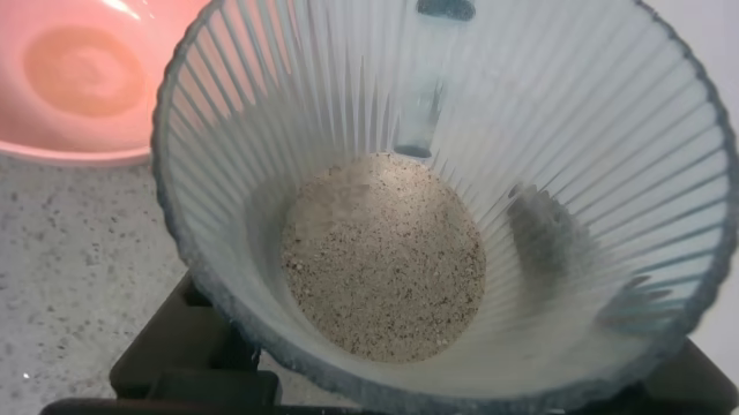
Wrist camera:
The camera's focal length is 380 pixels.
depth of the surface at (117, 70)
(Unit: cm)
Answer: 20.7
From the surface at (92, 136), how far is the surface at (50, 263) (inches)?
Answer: 2.6
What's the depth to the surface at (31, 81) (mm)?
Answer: 189
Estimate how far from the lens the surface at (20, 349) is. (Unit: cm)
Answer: 17.2
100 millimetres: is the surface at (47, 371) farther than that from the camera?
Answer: Yes
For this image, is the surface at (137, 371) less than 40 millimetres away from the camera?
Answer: No
